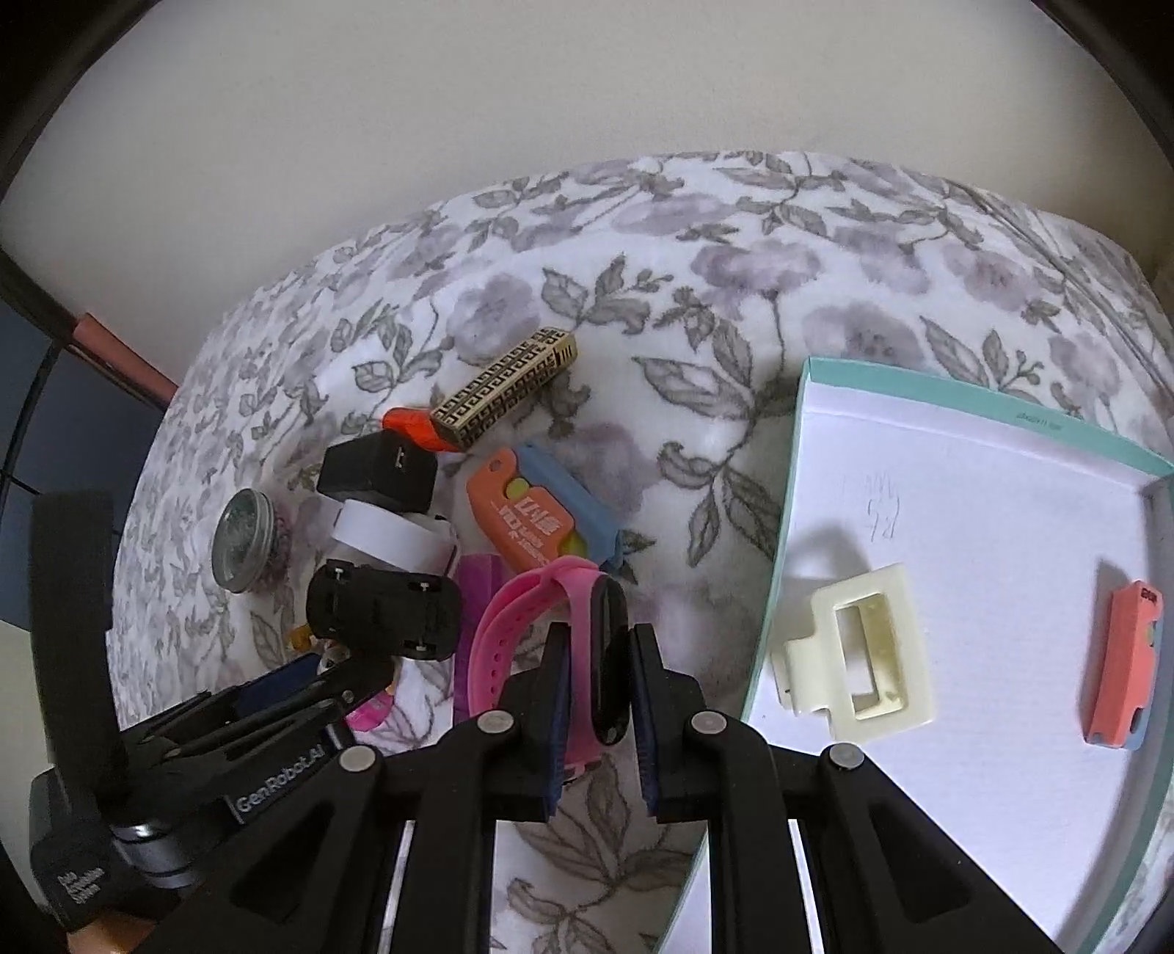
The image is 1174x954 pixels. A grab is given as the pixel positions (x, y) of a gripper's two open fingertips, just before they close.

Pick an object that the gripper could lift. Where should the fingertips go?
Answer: [[244, 610], [279, 487]]

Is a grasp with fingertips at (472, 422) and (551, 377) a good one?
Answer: No

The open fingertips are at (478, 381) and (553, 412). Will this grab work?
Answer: Yes

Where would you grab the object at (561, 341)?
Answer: [[481, 365], [566, 418]]

